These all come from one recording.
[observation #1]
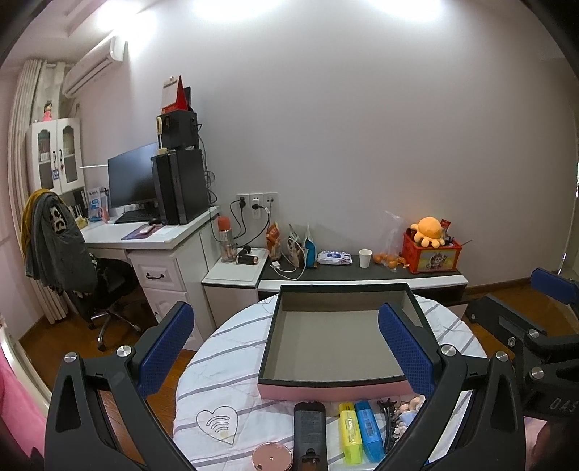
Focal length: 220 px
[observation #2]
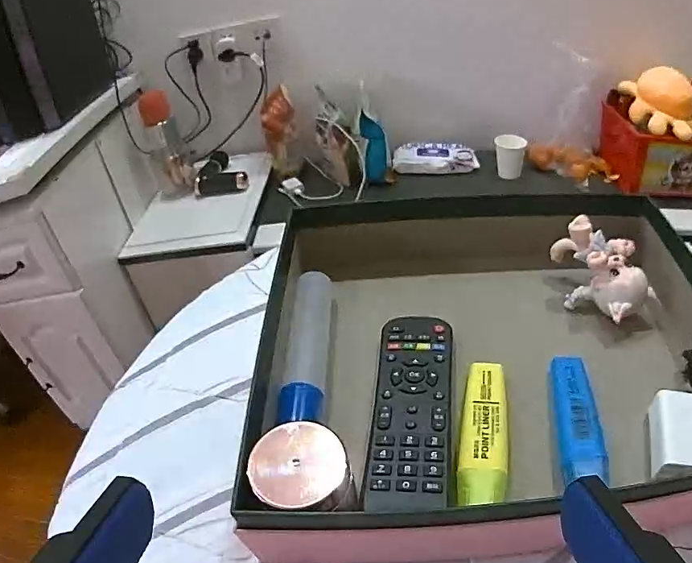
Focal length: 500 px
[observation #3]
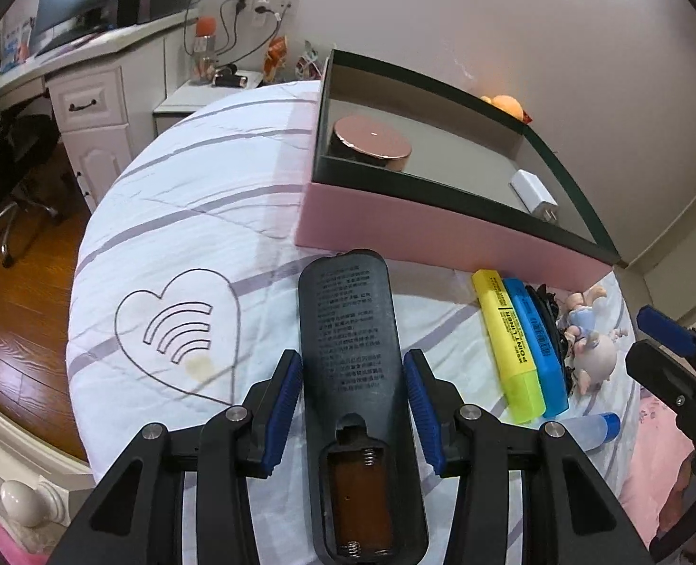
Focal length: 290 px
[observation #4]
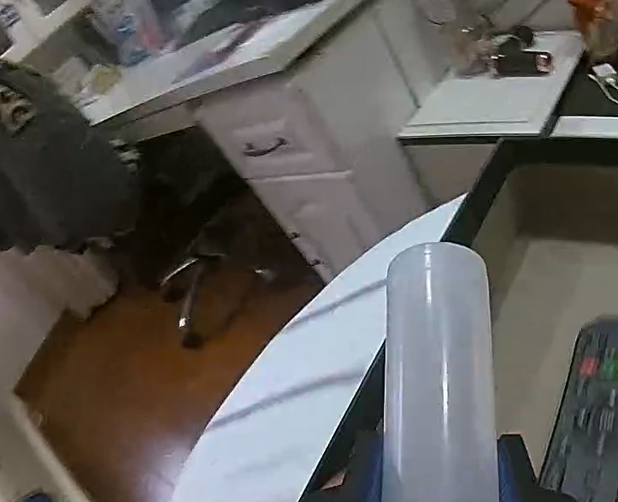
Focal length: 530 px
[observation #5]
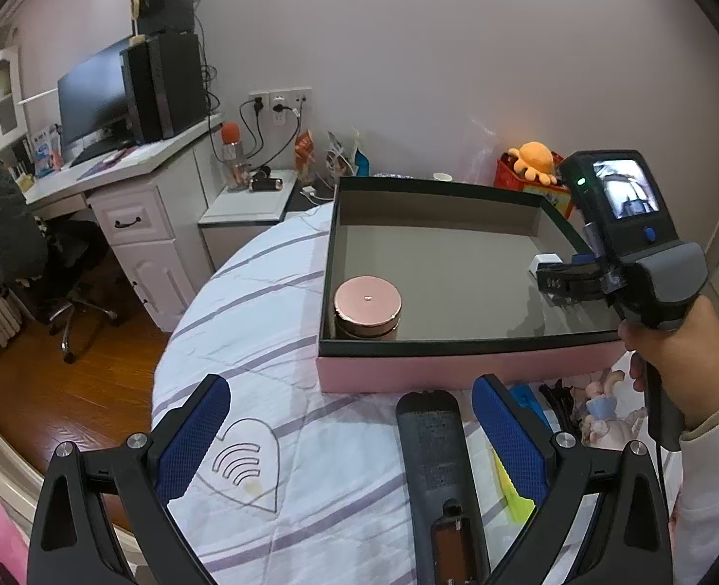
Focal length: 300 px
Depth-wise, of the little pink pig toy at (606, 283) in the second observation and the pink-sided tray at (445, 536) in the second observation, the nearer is the pink-sided tray.
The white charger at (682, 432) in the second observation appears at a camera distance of 21.1 cm.
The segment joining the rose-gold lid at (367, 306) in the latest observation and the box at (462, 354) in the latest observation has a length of 6.8 cm.
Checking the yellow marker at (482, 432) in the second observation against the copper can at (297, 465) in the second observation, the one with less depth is the copper can.
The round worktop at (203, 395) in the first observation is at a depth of 26.8 cm.
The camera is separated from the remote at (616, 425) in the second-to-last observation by 16.0 cm.
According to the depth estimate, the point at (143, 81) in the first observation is 104.4 cm from the camera.
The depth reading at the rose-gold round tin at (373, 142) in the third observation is 14.0 cm.
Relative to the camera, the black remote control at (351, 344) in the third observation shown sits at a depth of 11.8 cm.
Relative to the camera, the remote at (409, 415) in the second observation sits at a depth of 25.5 cm.
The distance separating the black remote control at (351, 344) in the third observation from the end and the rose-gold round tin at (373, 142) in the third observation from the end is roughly 10.1 cm.
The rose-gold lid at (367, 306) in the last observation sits 19.0 cm from the camera.
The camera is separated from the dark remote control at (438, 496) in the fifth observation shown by 14.1 cm.
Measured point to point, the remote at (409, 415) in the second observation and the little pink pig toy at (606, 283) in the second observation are 15.9 cm apart.
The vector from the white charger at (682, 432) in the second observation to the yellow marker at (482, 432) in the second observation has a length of 11.4 cm.
